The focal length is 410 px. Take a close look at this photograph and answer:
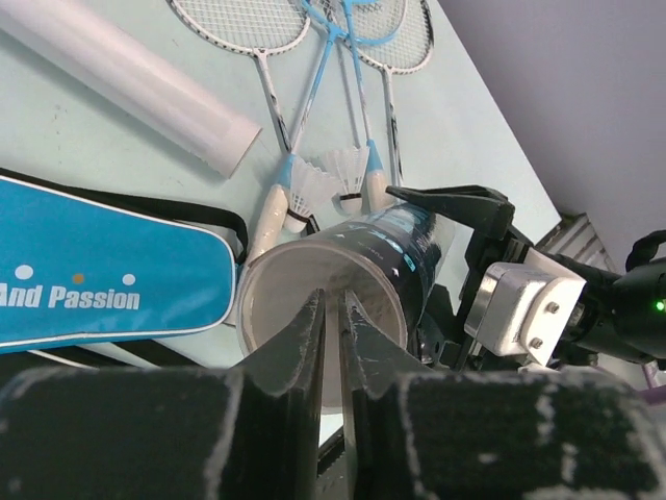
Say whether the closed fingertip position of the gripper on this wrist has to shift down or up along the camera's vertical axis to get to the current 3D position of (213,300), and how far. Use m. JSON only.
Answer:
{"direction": "down", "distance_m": 0.028}

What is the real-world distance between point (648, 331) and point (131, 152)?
45.3 centimetres

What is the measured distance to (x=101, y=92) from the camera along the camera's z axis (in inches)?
15.02

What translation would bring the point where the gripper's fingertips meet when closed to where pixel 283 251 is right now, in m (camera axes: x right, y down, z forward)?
(-0.018, -0.018, 0.002)

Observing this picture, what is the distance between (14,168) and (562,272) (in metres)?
0.442

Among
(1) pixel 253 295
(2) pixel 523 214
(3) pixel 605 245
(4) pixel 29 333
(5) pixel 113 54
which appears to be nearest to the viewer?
(1) pixel 253 295

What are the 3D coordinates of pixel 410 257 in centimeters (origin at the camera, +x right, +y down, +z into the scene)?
(3.3, 0.2, 18.1)

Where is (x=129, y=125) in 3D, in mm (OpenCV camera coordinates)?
(-213, -131, 415)

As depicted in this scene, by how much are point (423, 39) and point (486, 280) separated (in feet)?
1.875

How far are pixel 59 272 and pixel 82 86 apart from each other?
19.3 centimetres

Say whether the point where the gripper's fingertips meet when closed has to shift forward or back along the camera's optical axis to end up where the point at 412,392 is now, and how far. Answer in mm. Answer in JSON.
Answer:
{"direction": "back", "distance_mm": 112}

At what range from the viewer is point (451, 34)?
2.261 ft

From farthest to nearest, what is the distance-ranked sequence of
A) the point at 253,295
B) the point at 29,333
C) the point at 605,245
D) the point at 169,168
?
the point at 605,245 > the point at 169,168 > the point at 29,333 > the point at 253,295

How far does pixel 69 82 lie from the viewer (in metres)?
0.397

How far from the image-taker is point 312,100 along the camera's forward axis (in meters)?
0.519

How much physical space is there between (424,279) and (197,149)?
301mm

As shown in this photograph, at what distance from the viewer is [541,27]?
66.1 cm

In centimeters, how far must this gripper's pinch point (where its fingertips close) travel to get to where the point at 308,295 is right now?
1.6

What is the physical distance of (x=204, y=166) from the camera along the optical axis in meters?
0.442

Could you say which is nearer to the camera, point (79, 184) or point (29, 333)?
point (29, 333)

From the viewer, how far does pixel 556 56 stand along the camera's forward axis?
26.15 inches

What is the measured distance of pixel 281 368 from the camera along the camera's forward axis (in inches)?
3.18

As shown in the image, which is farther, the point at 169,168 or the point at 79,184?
the point at 169,168

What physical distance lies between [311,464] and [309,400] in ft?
0.086

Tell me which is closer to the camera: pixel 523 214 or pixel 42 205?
pixel 42 205

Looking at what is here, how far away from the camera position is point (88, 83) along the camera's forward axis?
0.378 m

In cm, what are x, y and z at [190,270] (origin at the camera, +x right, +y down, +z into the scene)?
(-13.9, 1.6, 38.7)
